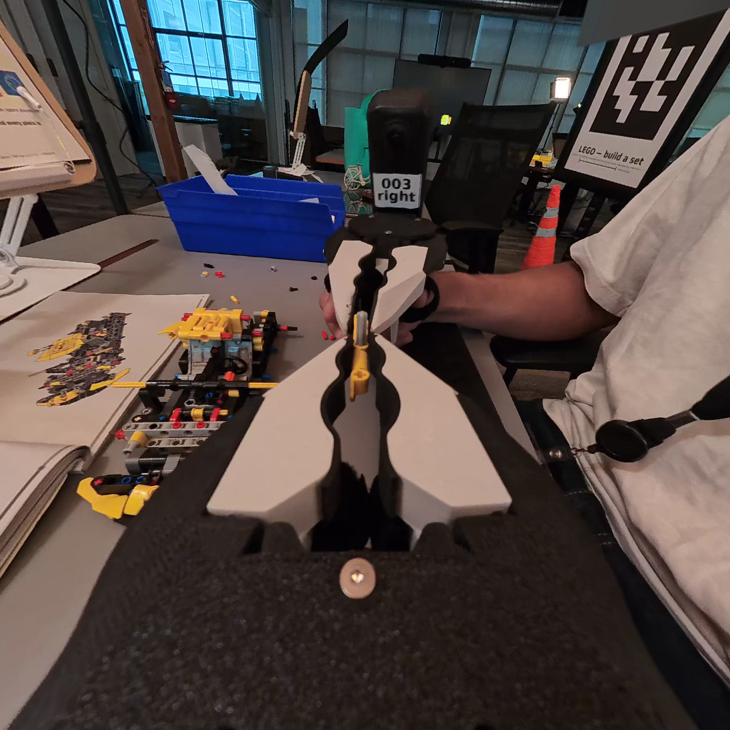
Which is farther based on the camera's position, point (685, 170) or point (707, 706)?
point (685, 170)

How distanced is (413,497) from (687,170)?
41.0 centimetres

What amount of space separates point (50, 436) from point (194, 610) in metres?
0.28

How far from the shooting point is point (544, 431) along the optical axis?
34.8 cm

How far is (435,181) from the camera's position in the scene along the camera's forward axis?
138.2 cm

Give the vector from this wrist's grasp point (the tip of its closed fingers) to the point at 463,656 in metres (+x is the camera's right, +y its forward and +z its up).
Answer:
(0.013, -0.111, -0.054)

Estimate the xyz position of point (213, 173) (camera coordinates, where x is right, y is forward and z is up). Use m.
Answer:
(-0.238, 0.480, 0.300)

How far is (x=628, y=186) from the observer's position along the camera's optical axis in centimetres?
56.3

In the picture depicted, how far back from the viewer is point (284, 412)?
88mm

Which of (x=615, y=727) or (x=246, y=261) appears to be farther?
(x=246, y=261)

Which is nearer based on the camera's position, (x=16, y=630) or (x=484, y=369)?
(x=16, y=630)

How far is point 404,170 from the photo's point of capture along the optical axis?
23.8 centimetres

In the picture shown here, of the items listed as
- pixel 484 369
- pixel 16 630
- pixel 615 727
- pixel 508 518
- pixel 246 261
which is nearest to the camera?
pixel 615 727

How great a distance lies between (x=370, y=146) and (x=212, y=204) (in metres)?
0.40

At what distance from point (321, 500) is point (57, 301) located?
506 millimetres

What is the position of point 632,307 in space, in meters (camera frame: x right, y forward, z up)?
(0.255, 0.292, 0.055)

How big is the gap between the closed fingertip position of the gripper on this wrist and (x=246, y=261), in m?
0.48

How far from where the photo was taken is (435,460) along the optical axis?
74mm

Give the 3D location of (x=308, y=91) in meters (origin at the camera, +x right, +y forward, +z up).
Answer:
(-0.257, 1.383, 1.235)

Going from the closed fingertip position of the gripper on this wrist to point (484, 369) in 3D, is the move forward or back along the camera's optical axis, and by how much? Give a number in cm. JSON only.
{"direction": "forward", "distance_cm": 19.6}

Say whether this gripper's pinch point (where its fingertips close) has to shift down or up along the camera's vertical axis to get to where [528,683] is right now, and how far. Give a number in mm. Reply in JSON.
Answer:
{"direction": "down", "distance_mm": 56}

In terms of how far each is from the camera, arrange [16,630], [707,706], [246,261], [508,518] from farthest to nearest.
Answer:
[246,261]
[707,706]
[16,630]
[508,518]

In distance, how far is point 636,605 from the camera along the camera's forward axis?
0.21 m

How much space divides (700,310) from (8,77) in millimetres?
743

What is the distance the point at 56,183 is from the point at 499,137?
1307 millimetres

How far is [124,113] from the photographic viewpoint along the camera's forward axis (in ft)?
14.48

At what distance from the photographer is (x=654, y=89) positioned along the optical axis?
0.51 m
